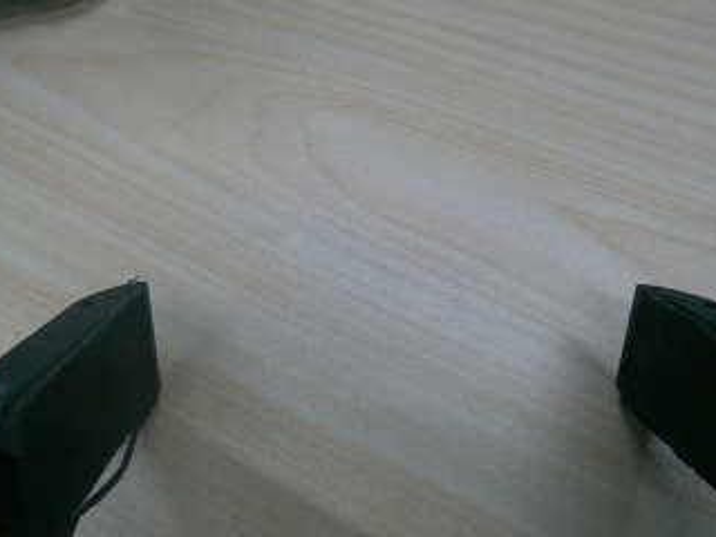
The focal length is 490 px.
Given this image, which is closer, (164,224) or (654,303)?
(654,303)

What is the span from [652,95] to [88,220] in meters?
0.152

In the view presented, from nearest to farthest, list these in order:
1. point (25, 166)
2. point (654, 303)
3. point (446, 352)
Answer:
point (654, 303) < point (446, 352) < point (25, 166)

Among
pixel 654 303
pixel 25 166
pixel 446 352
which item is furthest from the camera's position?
pixel 25 166

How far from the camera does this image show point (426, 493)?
88 millimetres

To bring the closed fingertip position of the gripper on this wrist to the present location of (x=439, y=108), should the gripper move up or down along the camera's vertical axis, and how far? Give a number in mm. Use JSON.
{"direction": "up", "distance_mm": 50}

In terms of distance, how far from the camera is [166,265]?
0.109 m

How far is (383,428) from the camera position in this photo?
93 mm

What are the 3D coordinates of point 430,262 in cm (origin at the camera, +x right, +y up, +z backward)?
(1.6, 0.1, -11.0)

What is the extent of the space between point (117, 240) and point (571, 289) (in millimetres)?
104

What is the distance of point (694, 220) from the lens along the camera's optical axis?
0.117 meters

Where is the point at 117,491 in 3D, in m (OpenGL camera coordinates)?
(-0.044, -0.041, -0.087)

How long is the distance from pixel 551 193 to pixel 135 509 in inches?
4.41

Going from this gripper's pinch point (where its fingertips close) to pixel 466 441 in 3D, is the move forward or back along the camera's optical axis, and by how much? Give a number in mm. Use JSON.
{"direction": "back", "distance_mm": 20}

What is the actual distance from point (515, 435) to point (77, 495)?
7.4cm

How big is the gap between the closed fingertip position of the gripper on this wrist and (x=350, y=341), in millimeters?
16

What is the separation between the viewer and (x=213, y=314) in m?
0.104

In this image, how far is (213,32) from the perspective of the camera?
5.76 inches

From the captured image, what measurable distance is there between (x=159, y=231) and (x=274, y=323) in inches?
1.45

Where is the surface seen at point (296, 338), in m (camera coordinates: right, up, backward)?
(-0.013, -0.015, -0.101)

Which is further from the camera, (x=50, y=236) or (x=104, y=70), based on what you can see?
(x=104, y=70)

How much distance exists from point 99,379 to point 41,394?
11 mm

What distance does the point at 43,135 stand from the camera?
126 mm

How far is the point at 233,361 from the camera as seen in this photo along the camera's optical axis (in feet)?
0.325

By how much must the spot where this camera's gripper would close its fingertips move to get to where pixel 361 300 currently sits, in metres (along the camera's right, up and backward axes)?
(-0.004, -0.001, 0.007)

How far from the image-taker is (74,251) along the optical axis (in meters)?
0.110
